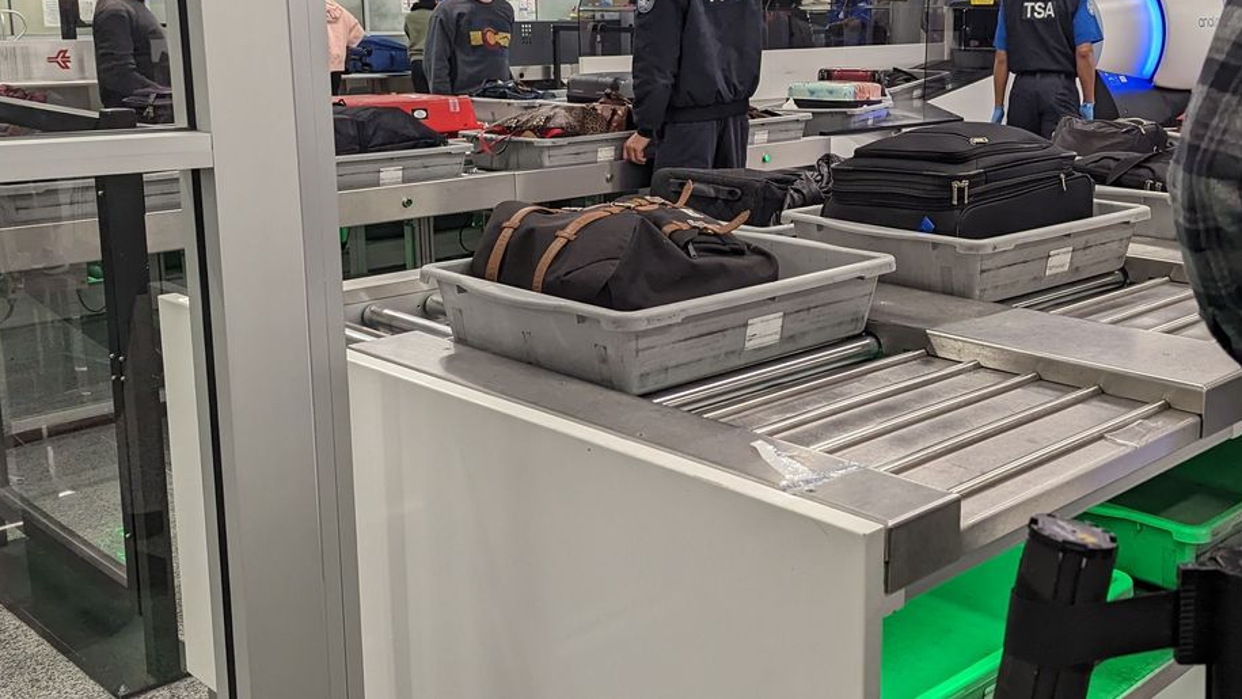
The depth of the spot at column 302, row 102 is 91in.
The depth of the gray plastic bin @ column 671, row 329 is 109in.
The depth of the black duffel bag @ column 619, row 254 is 109in.
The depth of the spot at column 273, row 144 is 90in.
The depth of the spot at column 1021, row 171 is 133in.
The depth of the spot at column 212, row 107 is 88in.
